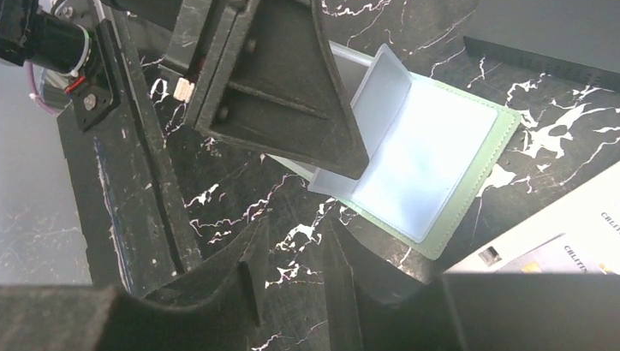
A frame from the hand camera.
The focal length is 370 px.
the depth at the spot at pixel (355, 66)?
27.8cm
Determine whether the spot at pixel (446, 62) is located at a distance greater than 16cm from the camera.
yep
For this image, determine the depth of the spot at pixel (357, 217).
26.8cm
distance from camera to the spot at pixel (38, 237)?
45.8cm
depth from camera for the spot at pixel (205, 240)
33.2cm
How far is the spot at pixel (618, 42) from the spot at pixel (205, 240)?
31.3cm
